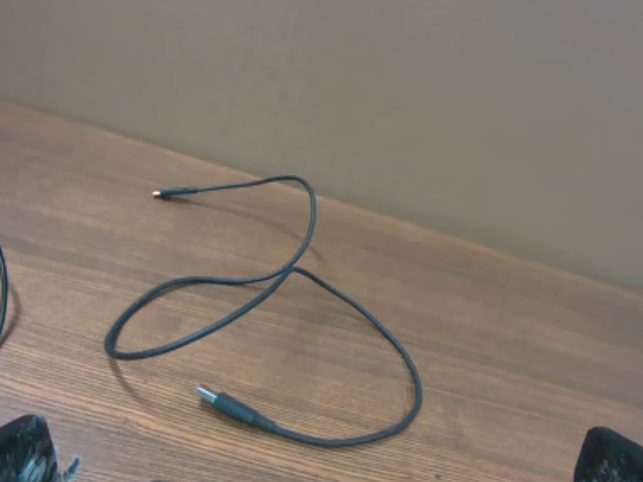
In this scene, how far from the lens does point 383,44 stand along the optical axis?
56.6cm

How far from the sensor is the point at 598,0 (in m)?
0.530

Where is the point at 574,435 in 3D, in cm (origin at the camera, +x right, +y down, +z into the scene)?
(18.4, 14.2, 39.2)

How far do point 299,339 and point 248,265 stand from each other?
0.311 feet

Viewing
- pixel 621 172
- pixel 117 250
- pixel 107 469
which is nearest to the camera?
pixel 107 469

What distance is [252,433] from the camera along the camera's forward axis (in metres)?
0.311

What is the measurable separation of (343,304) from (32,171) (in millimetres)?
305

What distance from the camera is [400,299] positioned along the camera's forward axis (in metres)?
0.485

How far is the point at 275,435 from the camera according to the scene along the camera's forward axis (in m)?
0.315

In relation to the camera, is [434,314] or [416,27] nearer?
[434,314]

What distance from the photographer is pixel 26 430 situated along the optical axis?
86 mm

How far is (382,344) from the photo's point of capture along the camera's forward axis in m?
0.420

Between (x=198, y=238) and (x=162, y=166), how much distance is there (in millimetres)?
144

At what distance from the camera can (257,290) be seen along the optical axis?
0.437m

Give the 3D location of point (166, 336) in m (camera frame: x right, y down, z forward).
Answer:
(-0.103, 0.063, 0.360)

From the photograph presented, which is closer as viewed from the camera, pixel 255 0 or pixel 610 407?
pixel 610 407

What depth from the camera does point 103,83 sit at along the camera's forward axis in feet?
1.991

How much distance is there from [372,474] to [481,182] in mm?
402

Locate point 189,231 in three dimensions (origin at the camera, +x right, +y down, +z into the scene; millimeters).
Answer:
(-116, -8, 482)

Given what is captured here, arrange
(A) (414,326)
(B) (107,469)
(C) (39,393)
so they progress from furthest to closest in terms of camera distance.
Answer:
(A) (414,326), (C) (39,393), (B) (107,469)

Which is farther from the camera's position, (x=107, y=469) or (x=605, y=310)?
(x=605, y=310)

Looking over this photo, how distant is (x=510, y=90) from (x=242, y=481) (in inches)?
18.60

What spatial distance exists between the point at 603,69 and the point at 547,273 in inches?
8.82
